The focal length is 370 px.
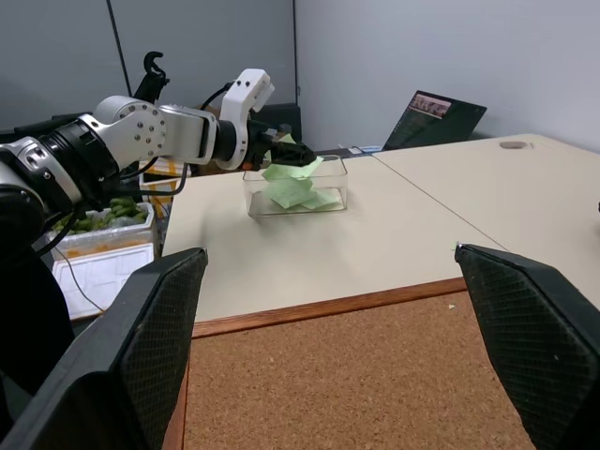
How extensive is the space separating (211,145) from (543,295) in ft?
1.33

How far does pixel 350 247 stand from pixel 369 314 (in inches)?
5.71

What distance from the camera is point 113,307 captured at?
0.07m

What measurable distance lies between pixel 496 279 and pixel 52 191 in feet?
1.15

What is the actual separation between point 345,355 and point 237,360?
95mm

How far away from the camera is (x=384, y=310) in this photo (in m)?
0.37

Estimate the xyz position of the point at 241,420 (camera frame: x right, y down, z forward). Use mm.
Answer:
(-40, 148, 276)

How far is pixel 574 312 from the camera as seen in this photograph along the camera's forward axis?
6.3 centimetres

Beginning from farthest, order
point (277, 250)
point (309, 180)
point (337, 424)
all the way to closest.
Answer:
1. point (309, 180)
2. point (277, 250)
3. point (337, 424)

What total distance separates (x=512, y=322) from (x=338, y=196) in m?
0.54

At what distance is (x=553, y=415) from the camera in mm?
64

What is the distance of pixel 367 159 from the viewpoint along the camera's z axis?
81.5cm

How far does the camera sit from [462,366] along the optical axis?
307mm

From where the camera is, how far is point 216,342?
0.34 metres

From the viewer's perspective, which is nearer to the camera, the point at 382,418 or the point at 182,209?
the point at 382,418

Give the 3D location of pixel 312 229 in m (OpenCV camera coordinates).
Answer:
(0.028, 0.007, 0.546)

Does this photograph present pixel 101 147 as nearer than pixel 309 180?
Yes

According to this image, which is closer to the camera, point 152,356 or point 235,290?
point 152,356

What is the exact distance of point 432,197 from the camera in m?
0.64

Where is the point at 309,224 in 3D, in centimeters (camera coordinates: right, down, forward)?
(2.4, 0.0, 55.8)

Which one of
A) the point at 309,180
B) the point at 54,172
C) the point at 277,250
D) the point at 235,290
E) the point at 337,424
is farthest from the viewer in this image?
the point at 309,180

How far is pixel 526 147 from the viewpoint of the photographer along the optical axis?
0.86 meters
